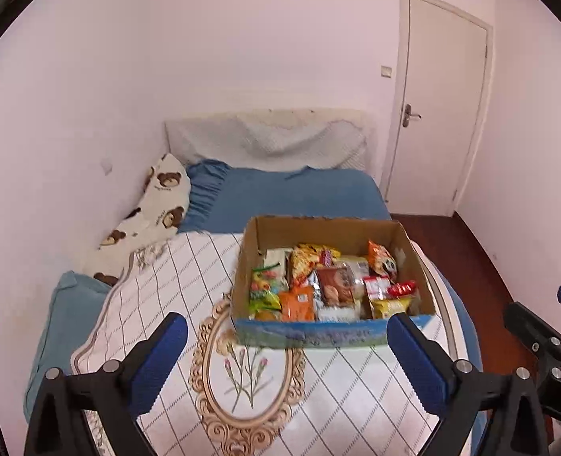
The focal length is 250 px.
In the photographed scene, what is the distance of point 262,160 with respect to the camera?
1511 millimetres

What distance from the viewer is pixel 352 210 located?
121.6cm

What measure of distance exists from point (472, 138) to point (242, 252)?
1.97 metres

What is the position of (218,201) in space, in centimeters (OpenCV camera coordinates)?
(-32.5, -14.1, 125.9)

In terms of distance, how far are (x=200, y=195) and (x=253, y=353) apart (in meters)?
1.10

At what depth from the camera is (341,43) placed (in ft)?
3.69

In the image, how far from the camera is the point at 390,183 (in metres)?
1.68

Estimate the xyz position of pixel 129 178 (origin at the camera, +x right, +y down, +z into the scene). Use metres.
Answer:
(-0.773, -0.265, 1.070)

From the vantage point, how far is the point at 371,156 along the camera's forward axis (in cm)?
153.1

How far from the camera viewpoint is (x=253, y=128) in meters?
1.42

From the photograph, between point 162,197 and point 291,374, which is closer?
point 291,374

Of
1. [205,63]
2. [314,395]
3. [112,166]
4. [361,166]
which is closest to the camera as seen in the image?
[314,395]

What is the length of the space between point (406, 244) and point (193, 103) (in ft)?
4.83

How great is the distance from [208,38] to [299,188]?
3.618ft

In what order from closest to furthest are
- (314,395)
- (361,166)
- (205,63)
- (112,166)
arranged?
(314,395), (112,166), (205,63), (361,166)

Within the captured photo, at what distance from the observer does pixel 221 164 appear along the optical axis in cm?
149.1

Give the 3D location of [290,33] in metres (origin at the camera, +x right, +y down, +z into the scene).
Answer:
(0.052, -1.151, 1.104)

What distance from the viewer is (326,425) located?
248 millimetres

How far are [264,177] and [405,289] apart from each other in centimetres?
118.4

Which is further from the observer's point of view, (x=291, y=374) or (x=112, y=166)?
(x=112, y=166)

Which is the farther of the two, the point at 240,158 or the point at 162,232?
the point at 240,158

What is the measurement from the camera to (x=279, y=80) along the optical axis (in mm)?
1286

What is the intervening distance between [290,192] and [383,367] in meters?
1.10
